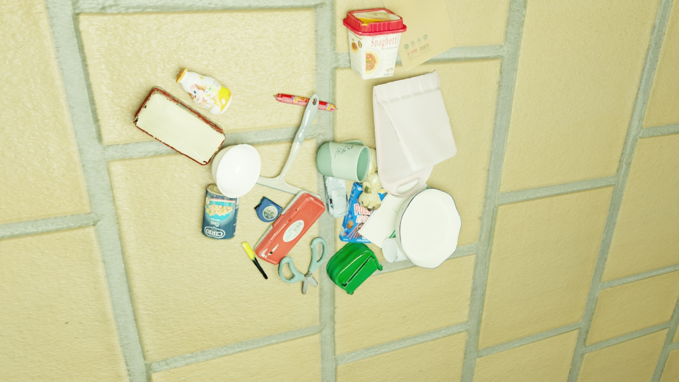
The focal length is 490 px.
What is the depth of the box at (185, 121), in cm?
98.3
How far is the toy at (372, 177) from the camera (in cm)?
117.7
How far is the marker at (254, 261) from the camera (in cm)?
119.2
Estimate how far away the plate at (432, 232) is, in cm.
124.1
